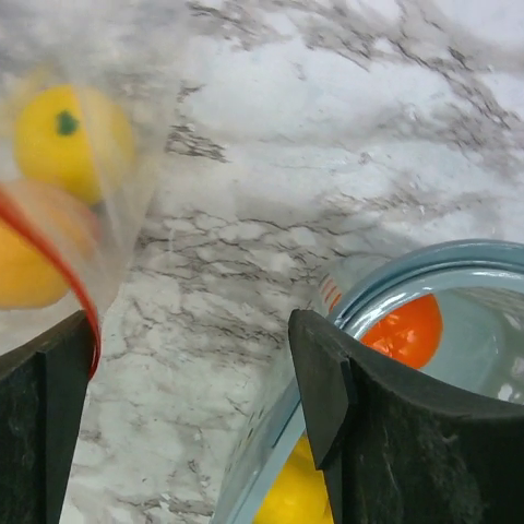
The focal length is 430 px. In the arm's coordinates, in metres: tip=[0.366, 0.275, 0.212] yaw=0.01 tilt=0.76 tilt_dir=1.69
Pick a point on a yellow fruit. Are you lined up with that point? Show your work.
Yellow fruit: at (75, 152)
Spot straight below the gripper: (226, 255)
Gap right in the image: about -0.088 m
Gap up in the image: about 0.072 m
Image right, in the arm's axes = (cos(yaw), sin(yaw)) = (cos(0.01), sin(0.01)) = (1.000, 0.010)
Image up, in the arm's axes = (-sin(yaw), cos(yaw)) = (-0.010, 1.000)
Move = gap right * image right + gap up * image up = -0.088 * (1.000, 0.010) + 0.072 * (-0.010, 1.000) = (-0.089, 0.071) m
Goal = tip + move = (0.366, 0.275) + (-0.089, 0.071) = (0.277, 0.346) m
Length of the move = sqrt((-0.089)^2 + 0.071^2) = 0.114 m
Lined up (within 0.02 m)? 0.114 >= 0.02, so no
